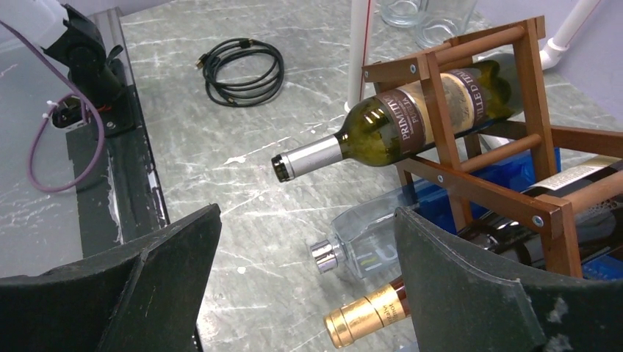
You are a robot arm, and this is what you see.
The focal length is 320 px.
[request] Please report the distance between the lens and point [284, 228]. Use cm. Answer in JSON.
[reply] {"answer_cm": 44.6}
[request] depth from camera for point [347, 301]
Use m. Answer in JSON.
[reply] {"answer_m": 0.394}
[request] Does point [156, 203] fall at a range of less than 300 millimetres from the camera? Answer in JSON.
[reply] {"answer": false}
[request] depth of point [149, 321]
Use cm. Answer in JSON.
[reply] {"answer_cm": 8.8}
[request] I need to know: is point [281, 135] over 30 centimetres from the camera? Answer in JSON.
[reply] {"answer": true}
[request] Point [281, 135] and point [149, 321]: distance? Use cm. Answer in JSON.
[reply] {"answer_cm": 45.5}
